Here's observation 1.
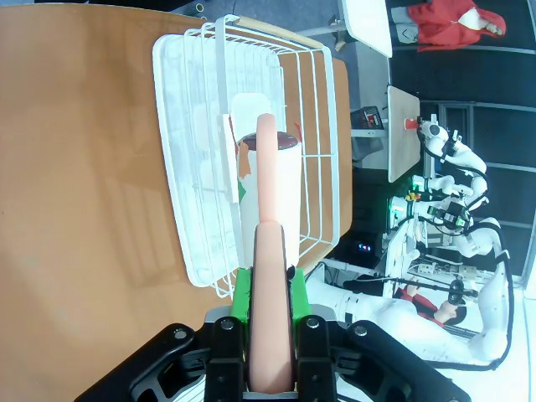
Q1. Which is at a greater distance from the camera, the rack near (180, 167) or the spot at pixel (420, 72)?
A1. The spot at pixel (420, 72)

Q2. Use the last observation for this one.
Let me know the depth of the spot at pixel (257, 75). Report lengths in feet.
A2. About 1.9 feet

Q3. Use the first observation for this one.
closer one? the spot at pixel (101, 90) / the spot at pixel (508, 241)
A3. The spot at pixel (101, 90)

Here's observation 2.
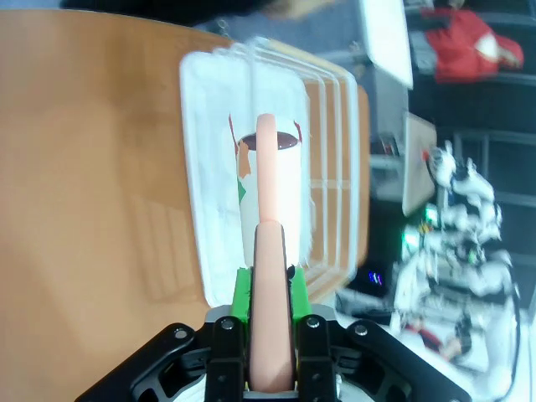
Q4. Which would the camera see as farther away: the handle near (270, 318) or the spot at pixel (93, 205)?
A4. The spot at pixel (93, 205)

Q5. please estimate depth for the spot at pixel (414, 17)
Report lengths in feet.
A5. About 8.4 feet

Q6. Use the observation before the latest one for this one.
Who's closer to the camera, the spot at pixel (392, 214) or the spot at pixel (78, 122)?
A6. The spot at pixel (78, 122)

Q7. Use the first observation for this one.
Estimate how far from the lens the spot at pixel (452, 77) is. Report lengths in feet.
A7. About 11.8 feet

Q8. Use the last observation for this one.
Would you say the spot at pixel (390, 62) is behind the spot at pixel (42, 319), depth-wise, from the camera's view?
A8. Yes

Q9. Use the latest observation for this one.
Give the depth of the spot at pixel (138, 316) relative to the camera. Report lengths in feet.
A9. About 1.3 feet

